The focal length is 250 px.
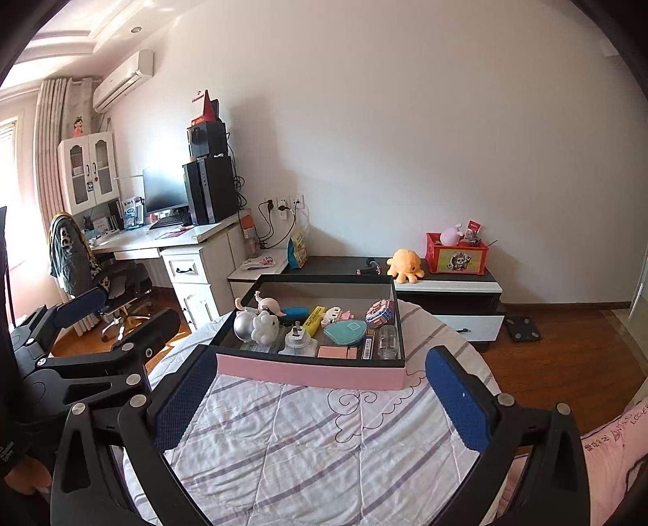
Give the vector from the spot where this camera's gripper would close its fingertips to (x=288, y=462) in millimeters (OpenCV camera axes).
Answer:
(-36, 174, 96)

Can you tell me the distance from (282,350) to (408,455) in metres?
0.228

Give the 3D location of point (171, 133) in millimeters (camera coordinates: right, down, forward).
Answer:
(-1107, -1075, 1398)

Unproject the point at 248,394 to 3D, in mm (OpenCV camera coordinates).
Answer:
(-101, 168, 320)

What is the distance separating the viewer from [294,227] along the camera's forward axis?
1476 millimetres

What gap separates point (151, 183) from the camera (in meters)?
1.428

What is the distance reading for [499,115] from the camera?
937mm

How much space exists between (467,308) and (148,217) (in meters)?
2.388

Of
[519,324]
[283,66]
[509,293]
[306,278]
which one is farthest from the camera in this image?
[509,293]

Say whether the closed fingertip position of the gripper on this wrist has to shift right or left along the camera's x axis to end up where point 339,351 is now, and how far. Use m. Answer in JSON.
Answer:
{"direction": "right", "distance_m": 0.027}

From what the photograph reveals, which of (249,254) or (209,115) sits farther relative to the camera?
(249,254)

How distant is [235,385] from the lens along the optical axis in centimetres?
33.5

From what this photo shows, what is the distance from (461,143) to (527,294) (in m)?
1.162

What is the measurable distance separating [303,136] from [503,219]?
1310 millimetres

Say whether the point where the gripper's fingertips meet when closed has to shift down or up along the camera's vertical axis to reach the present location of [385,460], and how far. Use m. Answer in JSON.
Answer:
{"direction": "down", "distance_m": 0.166}

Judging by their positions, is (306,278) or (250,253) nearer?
(306,278)

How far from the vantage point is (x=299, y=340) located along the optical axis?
34.4 centimetres

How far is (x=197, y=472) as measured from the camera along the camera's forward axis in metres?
0.200

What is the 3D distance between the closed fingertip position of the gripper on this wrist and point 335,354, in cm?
20.4

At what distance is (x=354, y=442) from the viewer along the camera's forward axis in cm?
24.5

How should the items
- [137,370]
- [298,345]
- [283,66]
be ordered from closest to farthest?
1. [137,370]
2. [298,345]
3. [283,66]

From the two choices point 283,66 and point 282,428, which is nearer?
point 282,428

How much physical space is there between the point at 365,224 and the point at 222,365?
1243 millimetres

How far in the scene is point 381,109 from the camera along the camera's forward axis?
3.674ft

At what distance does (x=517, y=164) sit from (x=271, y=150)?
151.5 cm

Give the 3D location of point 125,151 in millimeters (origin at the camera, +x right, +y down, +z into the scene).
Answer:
(-1763, -1146, 1530)

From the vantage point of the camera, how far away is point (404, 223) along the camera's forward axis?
1.373 meters
